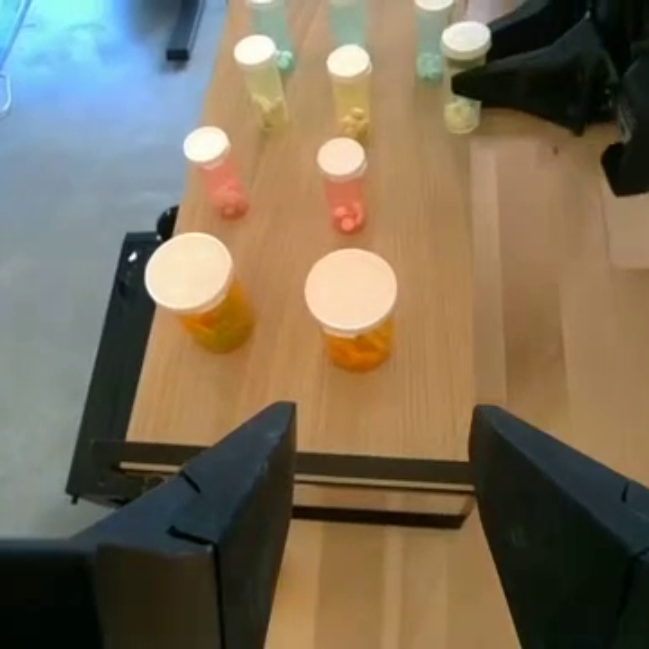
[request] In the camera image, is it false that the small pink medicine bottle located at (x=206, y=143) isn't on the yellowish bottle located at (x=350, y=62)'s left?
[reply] yes
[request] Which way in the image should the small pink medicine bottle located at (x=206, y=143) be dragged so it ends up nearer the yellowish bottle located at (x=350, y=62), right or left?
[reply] right
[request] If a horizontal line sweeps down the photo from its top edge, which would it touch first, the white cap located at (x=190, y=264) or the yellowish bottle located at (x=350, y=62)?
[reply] the yellowish bottle
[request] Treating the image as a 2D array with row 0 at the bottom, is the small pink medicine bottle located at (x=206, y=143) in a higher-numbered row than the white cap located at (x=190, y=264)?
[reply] yes
